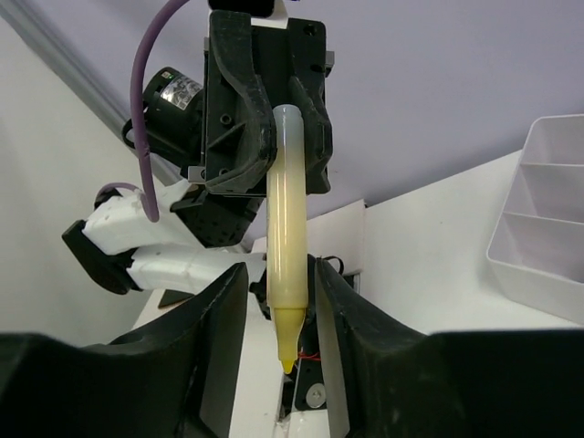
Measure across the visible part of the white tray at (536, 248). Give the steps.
Real size ≈ 19.0 cm
Edges: (535, 122), (535, 307)
Size in the image = 307 − 122 = 185 px
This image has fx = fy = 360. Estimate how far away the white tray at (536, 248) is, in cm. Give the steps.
Depth = focal length × real size / size in the image = 360 × 19.0 / 185 = 37.0 cm
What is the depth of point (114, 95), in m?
0.634
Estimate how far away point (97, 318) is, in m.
1.169
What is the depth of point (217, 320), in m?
0.095
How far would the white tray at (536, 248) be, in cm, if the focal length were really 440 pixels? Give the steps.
Depth = focal length × real size / size in the image = 440 × 19.0 / 185 = 45.2 cm
